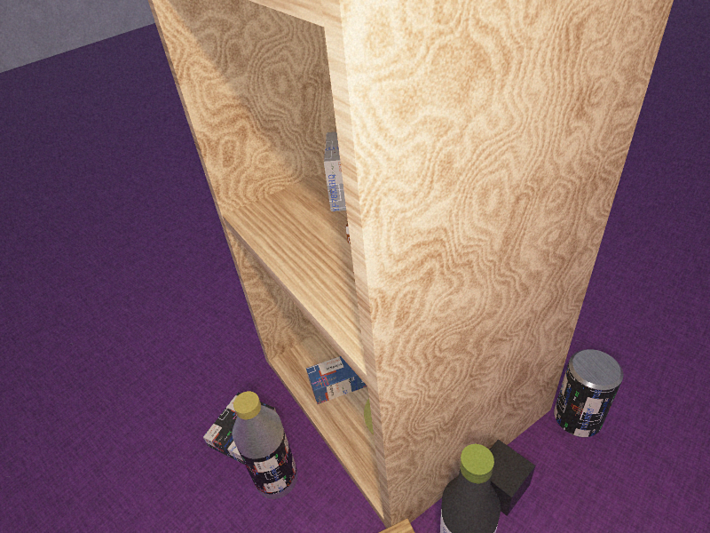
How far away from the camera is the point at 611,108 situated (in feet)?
1.340

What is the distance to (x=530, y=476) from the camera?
63.3 centimetres

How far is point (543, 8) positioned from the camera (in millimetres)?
304

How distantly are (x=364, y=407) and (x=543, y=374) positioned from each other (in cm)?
26.7

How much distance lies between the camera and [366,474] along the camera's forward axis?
26.63 inches

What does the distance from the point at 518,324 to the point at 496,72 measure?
291 millimetres

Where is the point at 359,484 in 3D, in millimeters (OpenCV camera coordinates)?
(7, 293, 667)

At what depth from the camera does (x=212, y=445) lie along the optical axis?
734 millimetres

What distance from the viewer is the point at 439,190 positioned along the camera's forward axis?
1.099ft

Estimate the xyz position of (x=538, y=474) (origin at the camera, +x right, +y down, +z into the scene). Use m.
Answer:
(0.249, 0.282, 0.672)

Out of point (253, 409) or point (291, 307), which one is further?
point (291, 307)

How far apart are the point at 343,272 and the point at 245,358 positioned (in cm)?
40.9

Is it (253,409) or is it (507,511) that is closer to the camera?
(253,409)

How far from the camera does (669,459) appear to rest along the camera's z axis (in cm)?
67.2

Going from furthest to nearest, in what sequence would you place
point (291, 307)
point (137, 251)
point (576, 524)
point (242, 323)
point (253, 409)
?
1. point (137, 251)
2. point (242, 323)
3. point (291, 307)
4. point (576, 524)
5. point (253, 409)

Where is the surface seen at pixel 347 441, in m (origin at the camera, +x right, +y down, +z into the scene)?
(-0.011, 0.252, 0.717)

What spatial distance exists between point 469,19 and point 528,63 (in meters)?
0.067

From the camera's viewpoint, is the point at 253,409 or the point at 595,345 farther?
the point at 595,345

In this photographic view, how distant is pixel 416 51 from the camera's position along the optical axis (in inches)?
10.44

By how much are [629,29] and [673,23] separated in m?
2.072

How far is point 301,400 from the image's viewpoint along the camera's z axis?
2.546 ft

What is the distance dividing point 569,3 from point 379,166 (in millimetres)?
164

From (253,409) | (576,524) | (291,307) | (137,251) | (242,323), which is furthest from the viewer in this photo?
(137,251)
